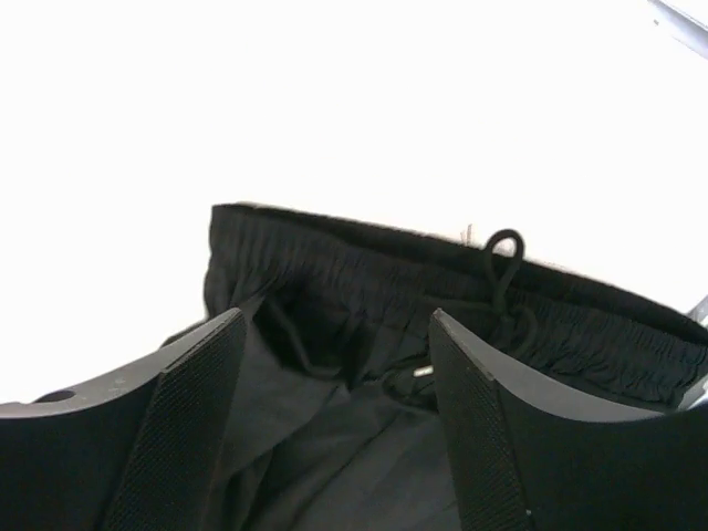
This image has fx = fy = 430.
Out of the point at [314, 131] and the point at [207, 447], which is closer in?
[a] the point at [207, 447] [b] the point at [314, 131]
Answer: a
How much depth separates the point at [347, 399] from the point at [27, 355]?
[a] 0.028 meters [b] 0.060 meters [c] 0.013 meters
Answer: b
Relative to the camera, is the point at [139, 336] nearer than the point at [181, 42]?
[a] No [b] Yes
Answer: a
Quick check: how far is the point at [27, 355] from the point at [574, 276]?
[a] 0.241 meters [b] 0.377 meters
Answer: b
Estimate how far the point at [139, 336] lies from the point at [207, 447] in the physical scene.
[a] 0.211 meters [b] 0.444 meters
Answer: a
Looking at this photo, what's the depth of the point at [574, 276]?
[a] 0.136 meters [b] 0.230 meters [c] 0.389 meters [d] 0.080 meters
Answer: b
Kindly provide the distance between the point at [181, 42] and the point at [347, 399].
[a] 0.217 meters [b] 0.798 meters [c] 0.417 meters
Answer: a
